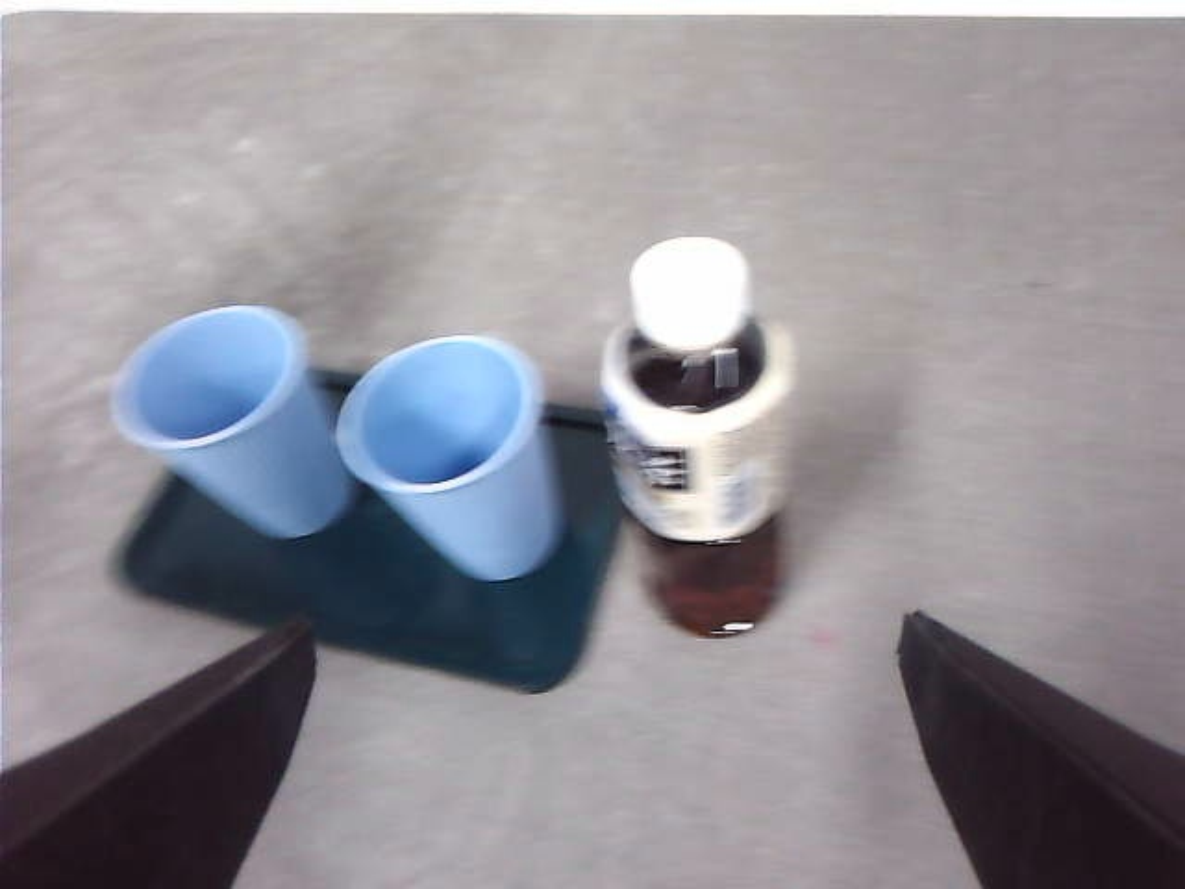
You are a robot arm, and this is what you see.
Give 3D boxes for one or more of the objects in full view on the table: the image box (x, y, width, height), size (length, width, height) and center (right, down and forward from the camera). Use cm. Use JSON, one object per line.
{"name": "brown bottle", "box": [602, 237, 189, 400], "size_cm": [5.9, 4.7, 20.4], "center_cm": [4.3, 1.7, 32.2]}

